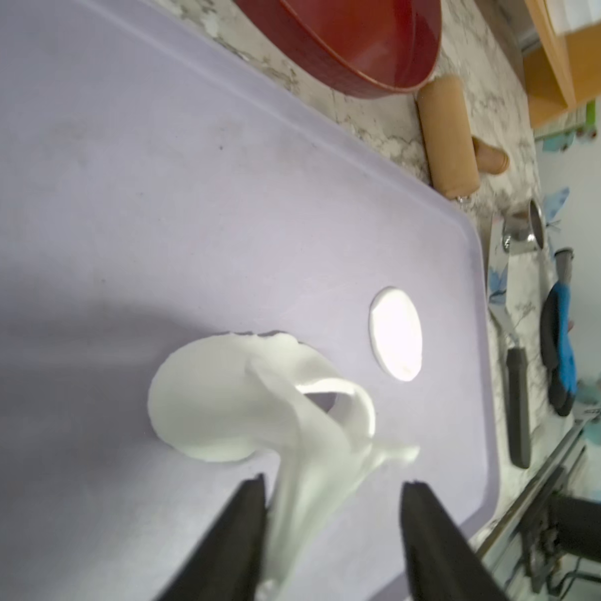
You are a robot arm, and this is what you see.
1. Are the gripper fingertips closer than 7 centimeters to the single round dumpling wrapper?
Nope.
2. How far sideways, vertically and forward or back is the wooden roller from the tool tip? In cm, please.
10.4 to the right, 7.9 up and 26.9 forward
